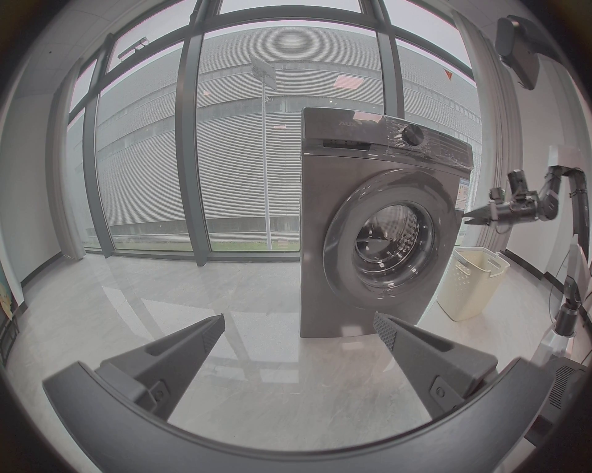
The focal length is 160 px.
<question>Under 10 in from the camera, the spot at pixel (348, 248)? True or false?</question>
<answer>False</answer>
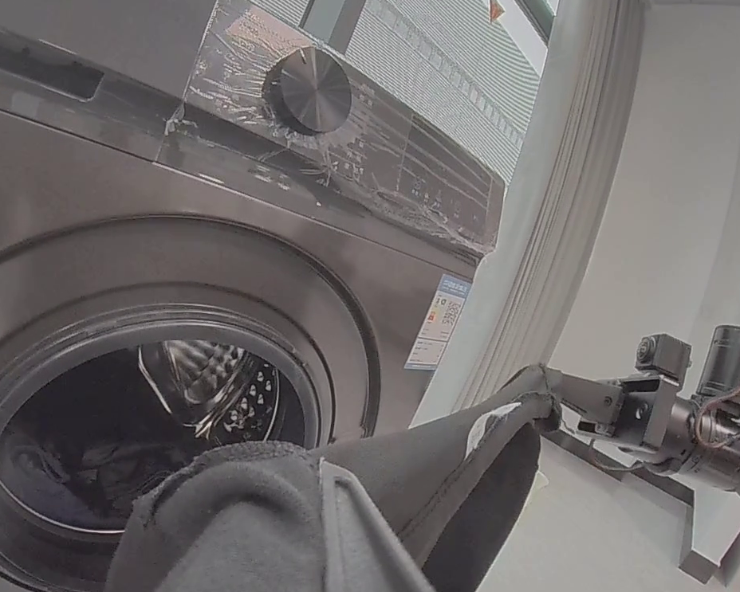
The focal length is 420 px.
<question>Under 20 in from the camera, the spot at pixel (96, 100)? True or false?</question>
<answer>True</answer>
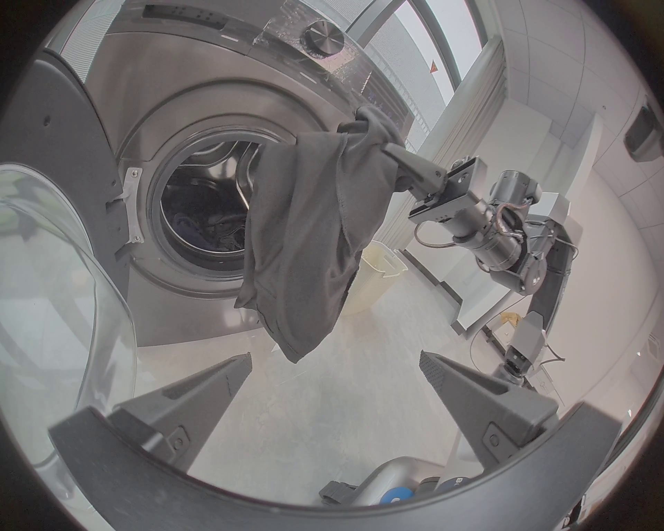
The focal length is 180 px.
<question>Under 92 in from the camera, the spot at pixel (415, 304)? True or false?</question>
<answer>True</answer>
